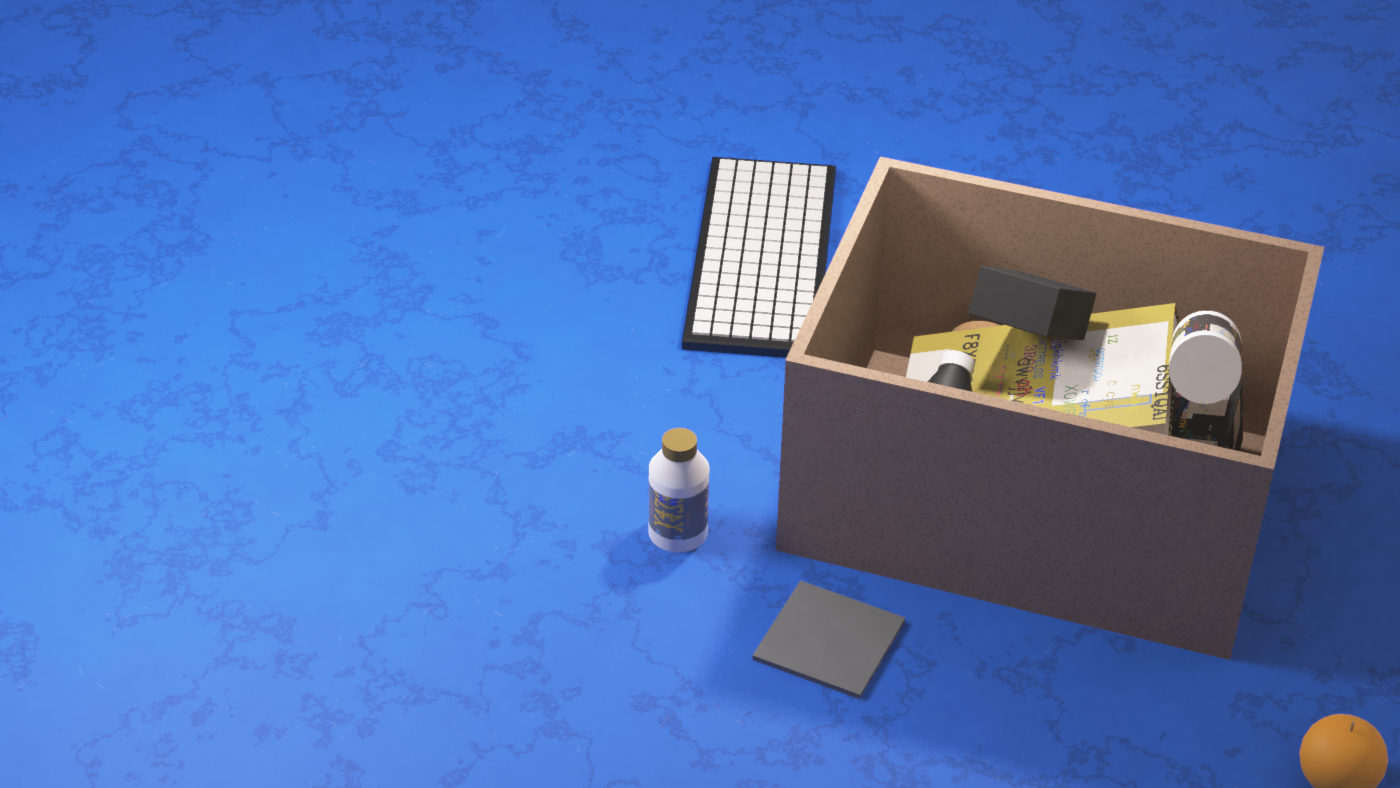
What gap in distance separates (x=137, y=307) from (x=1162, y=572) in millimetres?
1025

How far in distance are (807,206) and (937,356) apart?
1.180 ft

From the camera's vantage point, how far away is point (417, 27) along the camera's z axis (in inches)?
110.92

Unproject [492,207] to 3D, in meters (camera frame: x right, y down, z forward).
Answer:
(-0.212, -0.191, 2.569)

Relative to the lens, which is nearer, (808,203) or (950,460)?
(950,460)

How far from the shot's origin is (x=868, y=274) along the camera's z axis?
2279mm

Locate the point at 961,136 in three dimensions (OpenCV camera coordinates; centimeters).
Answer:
(27.9, -27.5, 267.7)

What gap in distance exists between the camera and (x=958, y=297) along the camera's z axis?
2.332 meters

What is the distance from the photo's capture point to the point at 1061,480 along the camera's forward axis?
2.046m

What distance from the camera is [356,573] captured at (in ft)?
7.130

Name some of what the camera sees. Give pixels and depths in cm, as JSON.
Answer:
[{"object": "tile", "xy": [829, 639], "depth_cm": 211.6}, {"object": "keyboard", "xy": [758, 255], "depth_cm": 248.9}]

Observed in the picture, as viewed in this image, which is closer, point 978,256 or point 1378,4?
point 978,256

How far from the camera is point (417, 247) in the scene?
2517 millimetres

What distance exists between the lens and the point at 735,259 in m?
2.484

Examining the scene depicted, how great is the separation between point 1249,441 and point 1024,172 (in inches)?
17.73

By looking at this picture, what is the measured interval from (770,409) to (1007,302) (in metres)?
0.294

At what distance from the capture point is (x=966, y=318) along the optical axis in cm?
234.5

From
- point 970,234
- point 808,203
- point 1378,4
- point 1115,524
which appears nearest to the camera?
point 1115,524
